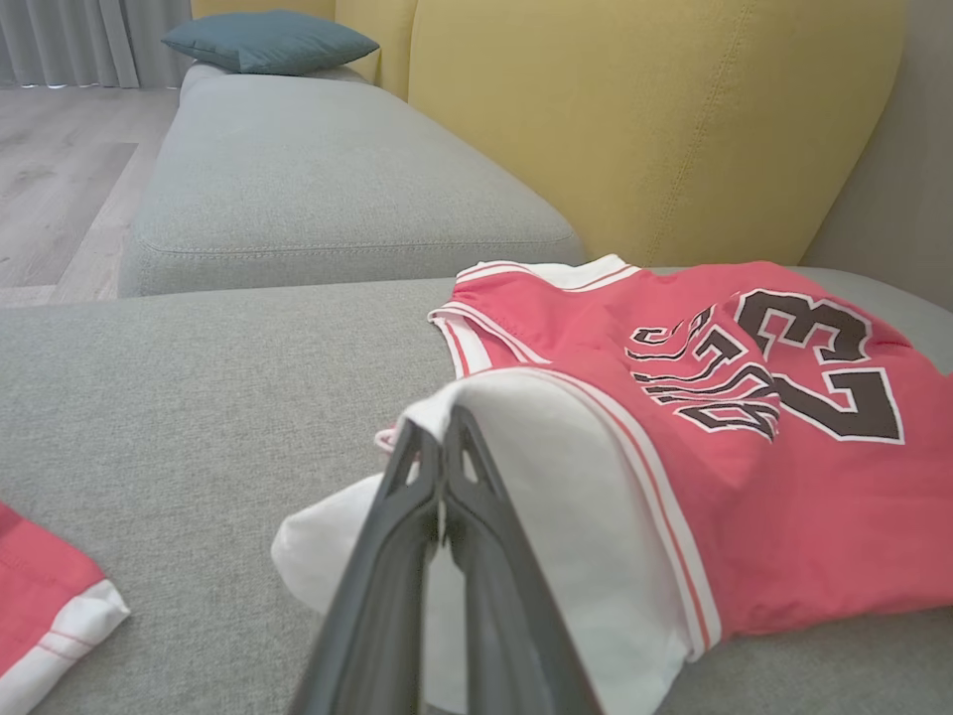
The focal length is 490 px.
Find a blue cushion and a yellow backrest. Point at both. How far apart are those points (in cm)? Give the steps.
Blue cushion: at (260, 43), depth ≈ 131.4 cm
Yellow backrest: at (679, 112), depth ≈ 53.7 cm
Gap across the image ≈ 99.0 cm
Depth gap = 131.4 - 53.7 = 77.7 cm
Total distance = √(gap across the image² + depth gap²) = √(99.0² + 77.7²) = 125.9 cm
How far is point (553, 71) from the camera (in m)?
0.738
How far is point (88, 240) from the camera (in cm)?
119.8
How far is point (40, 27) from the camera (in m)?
2.548
